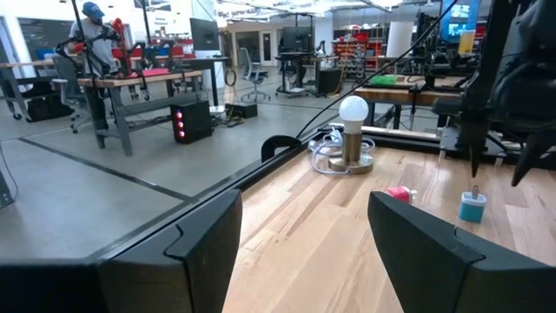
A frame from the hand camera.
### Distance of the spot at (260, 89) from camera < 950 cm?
Yes.

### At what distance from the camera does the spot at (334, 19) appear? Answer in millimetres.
4539 mm.

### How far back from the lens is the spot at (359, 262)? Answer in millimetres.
344 mm.

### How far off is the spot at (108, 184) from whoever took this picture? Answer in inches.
90.3 in.

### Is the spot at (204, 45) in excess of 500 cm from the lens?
No.

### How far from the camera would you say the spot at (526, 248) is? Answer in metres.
0.355 m.

